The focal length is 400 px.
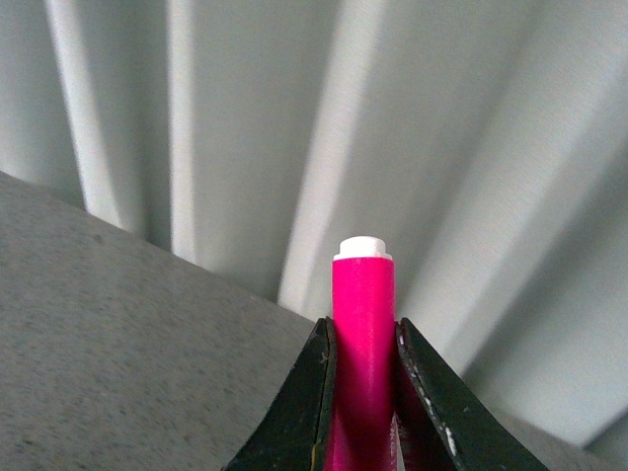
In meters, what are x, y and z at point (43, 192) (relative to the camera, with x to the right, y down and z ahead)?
(-0.334, -0.052, 0.498)

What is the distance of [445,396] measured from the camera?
7.0 cm

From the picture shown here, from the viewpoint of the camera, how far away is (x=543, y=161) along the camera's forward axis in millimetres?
277

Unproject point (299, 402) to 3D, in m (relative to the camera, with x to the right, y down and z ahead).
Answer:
(-0.003, 0.029, 0.069)

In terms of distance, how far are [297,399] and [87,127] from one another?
0.436m

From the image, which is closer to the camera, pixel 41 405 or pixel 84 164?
pixel 41 405

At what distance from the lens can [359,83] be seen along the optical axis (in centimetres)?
29.5

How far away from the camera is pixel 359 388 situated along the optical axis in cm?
8.3

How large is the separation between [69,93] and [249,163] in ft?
0.673

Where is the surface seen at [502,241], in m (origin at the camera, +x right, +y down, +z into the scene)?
(0.147, 0.005, 0.312)

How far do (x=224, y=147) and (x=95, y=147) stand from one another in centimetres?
16.2

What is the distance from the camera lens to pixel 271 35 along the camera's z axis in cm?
29.6

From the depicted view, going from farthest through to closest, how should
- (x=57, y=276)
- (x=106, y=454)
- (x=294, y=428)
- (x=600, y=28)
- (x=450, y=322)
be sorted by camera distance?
(x=57, y=276), (x=450, y=322), (x=106, y=454), (x=600, y=28), (x=294, y=428)

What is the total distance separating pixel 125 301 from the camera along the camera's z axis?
15.22 inches

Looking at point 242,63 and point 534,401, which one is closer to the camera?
point 242,63

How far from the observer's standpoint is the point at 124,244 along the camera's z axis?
0.456 meters

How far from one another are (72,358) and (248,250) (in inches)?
6.97

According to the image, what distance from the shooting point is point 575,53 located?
240 millimetres

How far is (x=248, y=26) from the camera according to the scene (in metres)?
0.302

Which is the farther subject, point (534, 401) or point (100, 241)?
point (100, 241)

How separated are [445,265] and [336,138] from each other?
138mm

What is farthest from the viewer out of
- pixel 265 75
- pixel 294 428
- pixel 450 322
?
pixel 450 322

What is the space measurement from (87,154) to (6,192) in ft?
0.447
